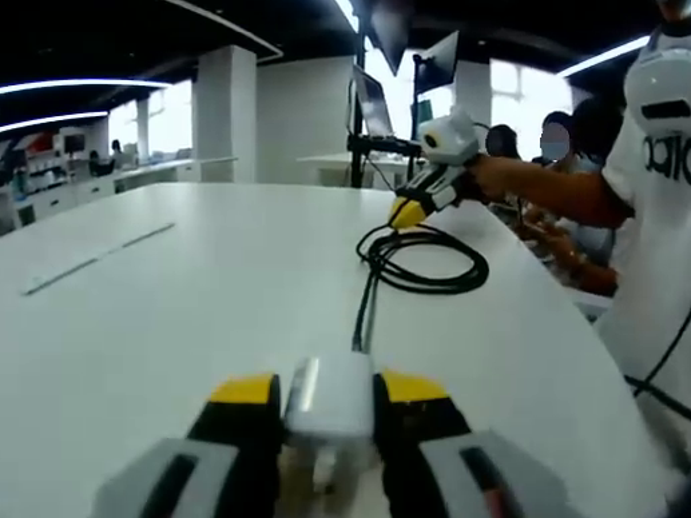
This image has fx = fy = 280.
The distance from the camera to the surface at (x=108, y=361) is 5.2 inches.
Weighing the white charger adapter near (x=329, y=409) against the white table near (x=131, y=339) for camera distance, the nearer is the white charger adapter.
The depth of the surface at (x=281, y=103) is 175.6 inches.
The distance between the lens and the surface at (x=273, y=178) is 195.5 inches.
